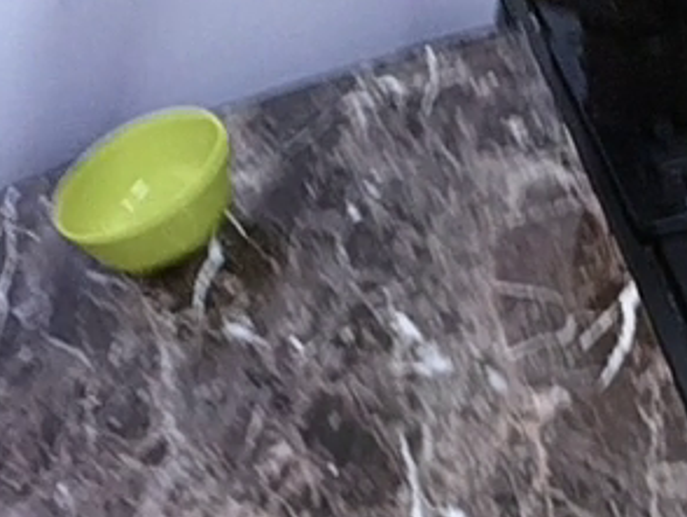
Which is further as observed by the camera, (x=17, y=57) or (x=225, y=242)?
(x=17, y=57)

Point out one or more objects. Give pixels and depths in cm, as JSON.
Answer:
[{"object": "bowl", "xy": [143, 188], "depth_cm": 50.6}]

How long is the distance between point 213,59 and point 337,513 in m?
0.431

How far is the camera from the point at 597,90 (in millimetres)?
415

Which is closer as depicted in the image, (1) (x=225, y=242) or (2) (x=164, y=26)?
(1) (x=225, y=242)

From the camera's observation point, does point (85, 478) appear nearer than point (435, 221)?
Yes

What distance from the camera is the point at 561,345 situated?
1.124 ft

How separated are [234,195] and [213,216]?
0.046m

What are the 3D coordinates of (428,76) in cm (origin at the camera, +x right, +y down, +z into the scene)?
(5.5, -12.3, 53.0)

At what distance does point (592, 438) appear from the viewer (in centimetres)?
30.6

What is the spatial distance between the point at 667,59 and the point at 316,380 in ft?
0.760

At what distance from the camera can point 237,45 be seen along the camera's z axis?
635 mm

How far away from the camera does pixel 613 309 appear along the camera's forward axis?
347 mm

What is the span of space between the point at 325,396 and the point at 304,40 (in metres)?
0.361

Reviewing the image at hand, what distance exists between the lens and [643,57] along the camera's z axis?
0.371 metres

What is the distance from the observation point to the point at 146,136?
0.503m

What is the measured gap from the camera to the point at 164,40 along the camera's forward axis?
0.628 m

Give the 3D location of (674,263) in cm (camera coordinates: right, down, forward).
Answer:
(15.4, 0.0, 35.4)
